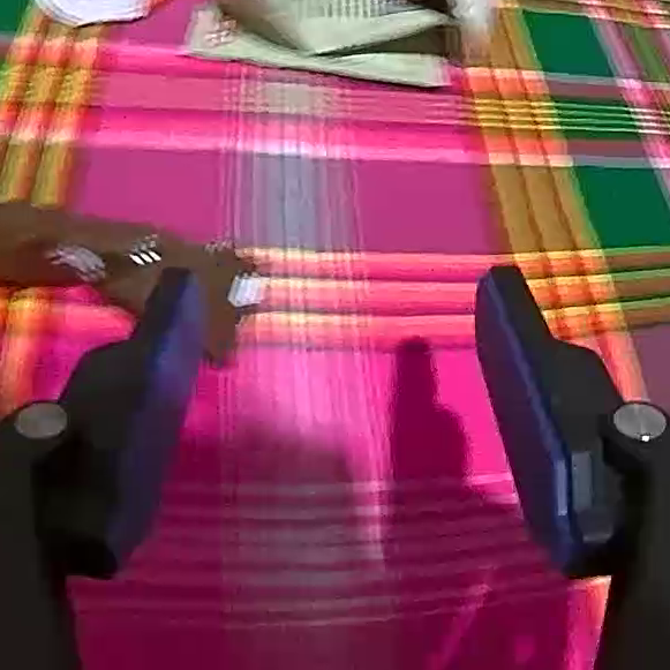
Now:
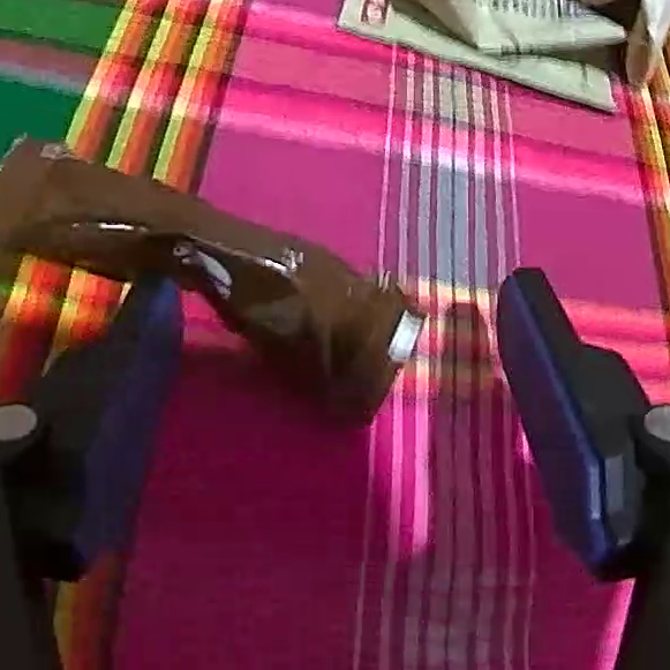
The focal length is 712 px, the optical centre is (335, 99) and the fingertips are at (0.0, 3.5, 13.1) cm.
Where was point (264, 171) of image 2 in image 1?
[131, 178]
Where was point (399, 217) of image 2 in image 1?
[249, 201]
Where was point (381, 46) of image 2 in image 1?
[225, 64]
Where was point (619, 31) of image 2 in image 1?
[440, 19]
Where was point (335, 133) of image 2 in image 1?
[191, 140]
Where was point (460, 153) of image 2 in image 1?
[303, 143]
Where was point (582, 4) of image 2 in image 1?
[406, 0]
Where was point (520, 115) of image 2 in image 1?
[354, 103]
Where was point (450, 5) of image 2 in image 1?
[278, 21]
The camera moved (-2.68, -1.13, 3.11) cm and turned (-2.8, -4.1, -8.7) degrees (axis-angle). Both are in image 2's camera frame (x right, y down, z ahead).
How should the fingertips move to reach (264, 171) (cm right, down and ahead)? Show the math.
Match in image 1: (131, 178)
Lens distortion: too large to triangulate
Depth ≈ 15.2 cm
Right of the camera = (x − centre x) × depth / focal length = (264 − 335) × 15.2 / 712 = -1.5 cm
Down from the camera = (y − centre y) × depth / focal length = (171 − 99) × 15.2 / 712 = 1.5 cm
From the fingertips = (right, down, depth) − fingertips = (-1.5, 1.5, 15.2) − (0.0, 3.5, 13.1) = (-1.5, -2.0, 2.1) cm
Between the fingers? no
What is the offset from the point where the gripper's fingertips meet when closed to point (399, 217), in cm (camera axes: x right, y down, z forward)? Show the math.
Match in image 1: (249, 201)
Lens distortion: small
With the camera's turn undone = (249, 201) rotated by (2.8, 4.1, 8.7) degrees = (289, 155)
Parallax in x = 289 − 399 = -110 px
Pixels from centre = 289 − 335 = -46 px
Depth = (focal length × move right − pixels from centre × move ahead) / parallax = (712 × (-2.68) − (-46) × 3.11) / (-110) = (-1908.16 − (-143.06)) / (-110) = -1765.1 / (-110) = 16.0 cm
Right of the camera = (x − centre x) × depth / focal length = (399 − 335) × 16.0 / 712 = 1.4 cm
Down from the camera = (y − centre y) × depth / focal length = (217 − 99) × 16.0 / 712 = 2.7 cm
From the fingertips = (right, down, depth) − fingertips = (1.4, 2.7, 16.0) − (0.0, 3.5, 13.1) = (1.4, -0.8, 2.9) cm
Between the fingers? no
